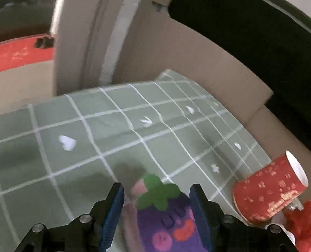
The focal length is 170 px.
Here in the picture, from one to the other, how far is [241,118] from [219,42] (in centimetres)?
18.1

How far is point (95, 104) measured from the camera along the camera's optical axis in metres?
0.180

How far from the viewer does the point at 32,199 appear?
0.087m

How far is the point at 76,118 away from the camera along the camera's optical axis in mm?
155

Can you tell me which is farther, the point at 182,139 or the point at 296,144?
the point at 296,144

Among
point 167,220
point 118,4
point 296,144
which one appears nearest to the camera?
point 167,220

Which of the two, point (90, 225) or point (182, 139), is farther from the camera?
point (182, 139)

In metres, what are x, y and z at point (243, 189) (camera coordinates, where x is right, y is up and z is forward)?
(0.103, -0.072, 0.166)

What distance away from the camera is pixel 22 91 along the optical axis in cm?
84.2

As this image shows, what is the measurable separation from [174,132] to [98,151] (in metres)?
0.101

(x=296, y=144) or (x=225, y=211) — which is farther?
(x=296, y=144)

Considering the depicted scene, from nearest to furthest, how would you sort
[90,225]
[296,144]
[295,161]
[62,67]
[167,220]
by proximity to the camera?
[90,225] < [167,220] < [295,161] < [296,144] < [62,67]

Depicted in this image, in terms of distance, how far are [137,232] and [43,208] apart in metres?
0.070

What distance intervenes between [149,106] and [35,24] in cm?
145.0

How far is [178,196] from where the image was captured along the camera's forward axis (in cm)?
11.1

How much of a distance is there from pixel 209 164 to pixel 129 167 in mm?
102

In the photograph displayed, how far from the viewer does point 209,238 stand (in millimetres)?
64

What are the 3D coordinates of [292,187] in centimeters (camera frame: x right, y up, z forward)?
(13.8, -5.8, 11.7)

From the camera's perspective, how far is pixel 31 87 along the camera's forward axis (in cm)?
89.4

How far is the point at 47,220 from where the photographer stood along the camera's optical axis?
0.275 ft

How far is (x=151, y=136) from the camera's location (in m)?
0.184

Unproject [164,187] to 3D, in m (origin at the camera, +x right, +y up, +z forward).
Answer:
(0.006, -0.043, 0.112)

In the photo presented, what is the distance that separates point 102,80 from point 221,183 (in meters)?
0.591
